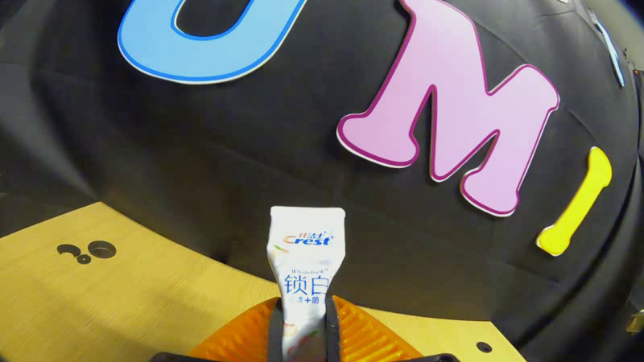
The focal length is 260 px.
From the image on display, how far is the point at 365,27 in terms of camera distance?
278 mm

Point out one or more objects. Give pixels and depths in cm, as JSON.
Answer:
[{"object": "white toothpaste tube", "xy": [306, 269], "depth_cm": 13.2}]

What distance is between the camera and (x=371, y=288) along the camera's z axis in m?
0.43

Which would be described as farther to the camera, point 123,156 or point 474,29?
point 123,156

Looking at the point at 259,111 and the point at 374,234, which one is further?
the point at 374,234

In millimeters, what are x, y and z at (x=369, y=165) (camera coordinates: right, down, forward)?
(64, -24, 339)

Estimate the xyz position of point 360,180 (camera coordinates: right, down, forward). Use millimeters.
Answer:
(52, -1, 348)

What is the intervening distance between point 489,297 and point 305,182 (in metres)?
0.50

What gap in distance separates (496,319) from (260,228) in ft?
2.23

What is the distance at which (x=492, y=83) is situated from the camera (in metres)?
0.29

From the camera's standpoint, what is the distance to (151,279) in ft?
1.03

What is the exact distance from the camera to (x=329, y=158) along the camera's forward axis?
339 mm

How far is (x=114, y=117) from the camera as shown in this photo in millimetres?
317

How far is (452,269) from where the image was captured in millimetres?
399

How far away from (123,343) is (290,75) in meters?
0.44

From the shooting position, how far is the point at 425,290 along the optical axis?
42.1cm

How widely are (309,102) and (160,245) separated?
395mm
